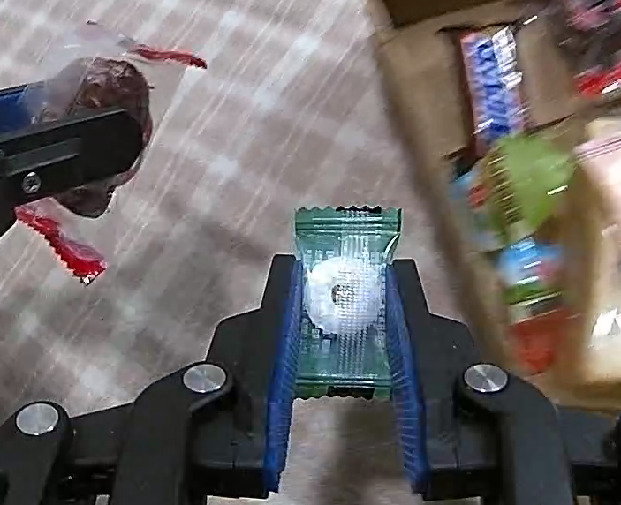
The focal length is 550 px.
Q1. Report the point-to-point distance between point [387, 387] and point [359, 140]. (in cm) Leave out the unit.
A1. 15.0

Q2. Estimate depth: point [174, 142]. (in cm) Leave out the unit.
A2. 25.8

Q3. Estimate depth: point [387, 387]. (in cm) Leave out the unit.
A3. 11.1

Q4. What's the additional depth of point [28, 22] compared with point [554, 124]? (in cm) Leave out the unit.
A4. 9.9

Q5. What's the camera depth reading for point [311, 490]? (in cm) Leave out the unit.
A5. 19.6

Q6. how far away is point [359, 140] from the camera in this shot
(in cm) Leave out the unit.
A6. 23.9

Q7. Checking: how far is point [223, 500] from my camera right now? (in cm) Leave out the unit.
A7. 20.0

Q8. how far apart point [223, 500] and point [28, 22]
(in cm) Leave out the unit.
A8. 31.8

